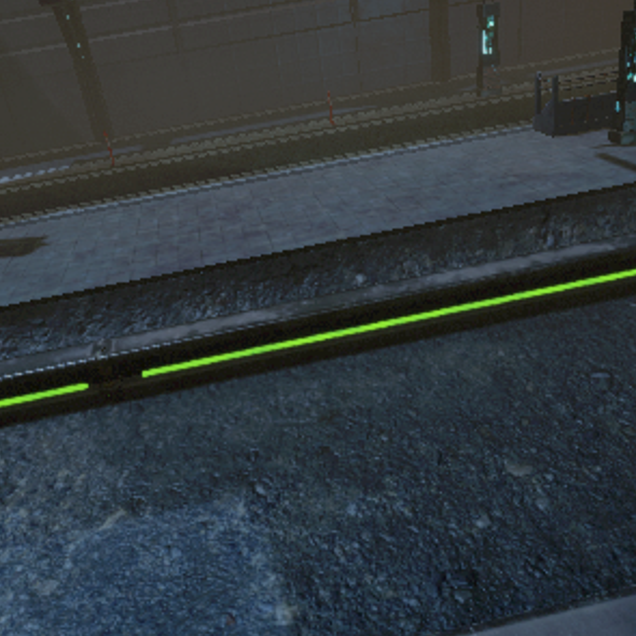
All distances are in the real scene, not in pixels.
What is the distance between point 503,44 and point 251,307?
18.9 meters

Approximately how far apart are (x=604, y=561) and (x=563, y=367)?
361 cm

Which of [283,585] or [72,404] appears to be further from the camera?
[72,404]

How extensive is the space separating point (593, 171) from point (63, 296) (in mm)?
10074

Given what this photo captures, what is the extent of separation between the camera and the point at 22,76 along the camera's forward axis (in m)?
23.5

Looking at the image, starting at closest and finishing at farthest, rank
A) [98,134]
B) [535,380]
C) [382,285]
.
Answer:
[535,380] < [382,285] < [98,134]

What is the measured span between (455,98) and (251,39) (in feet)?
24.0

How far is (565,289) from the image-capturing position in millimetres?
11208

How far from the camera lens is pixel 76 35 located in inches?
886

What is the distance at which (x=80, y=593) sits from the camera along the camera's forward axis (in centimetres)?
684

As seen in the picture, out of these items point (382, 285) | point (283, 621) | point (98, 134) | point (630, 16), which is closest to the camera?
point (283, 621)

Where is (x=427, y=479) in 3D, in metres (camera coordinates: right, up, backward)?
(1.26, -1.88, -7.76)

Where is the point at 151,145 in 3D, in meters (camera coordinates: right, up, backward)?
(-5.29, 5.35, -22.55)

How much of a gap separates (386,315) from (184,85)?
16840 mm

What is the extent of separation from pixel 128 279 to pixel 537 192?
7.51 m

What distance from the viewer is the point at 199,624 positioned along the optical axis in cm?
629

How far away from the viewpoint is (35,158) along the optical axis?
2344 centimetres

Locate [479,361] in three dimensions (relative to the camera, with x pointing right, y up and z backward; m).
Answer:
(2.33, -0.67, -9.97)

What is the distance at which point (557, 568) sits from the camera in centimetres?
636

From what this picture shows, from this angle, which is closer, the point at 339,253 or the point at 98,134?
the point at 339,253

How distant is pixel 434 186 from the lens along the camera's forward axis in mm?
14225

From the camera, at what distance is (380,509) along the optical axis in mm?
7406

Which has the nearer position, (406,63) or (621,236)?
(621,236)
